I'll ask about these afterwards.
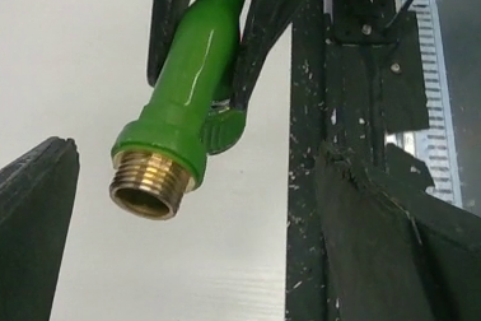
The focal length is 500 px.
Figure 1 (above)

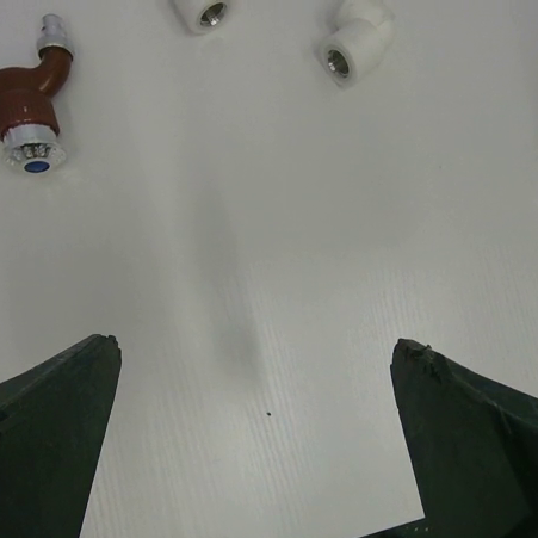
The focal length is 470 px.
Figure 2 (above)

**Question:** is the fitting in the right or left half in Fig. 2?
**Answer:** right

